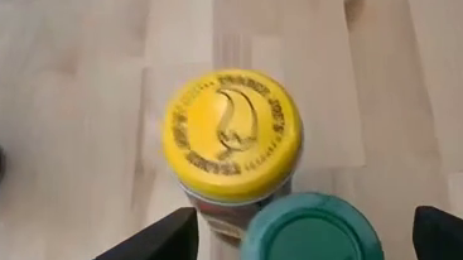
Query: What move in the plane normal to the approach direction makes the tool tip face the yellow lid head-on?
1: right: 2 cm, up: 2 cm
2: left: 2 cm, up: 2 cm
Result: 2
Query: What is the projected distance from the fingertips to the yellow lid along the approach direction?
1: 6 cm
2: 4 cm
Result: 2
